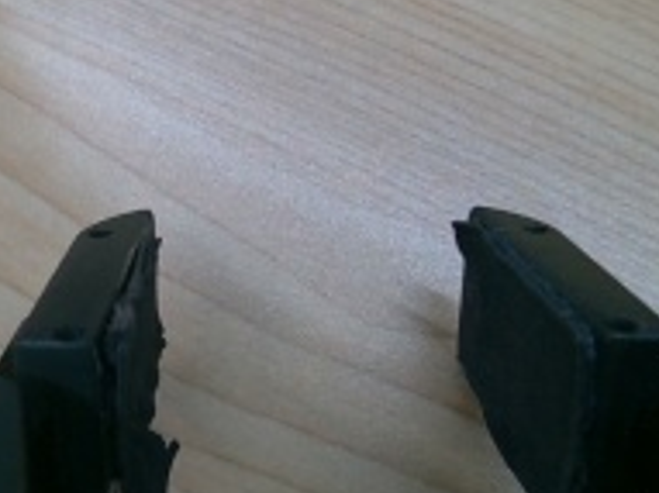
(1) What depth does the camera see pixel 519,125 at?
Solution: 12.9cm
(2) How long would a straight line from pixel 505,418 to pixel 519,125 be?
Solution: 6.0cm
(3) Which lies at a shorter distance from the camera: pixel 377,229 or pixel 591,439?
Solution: pixel 591,439
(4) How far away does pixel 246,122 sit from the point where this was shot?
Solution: 12.7cm
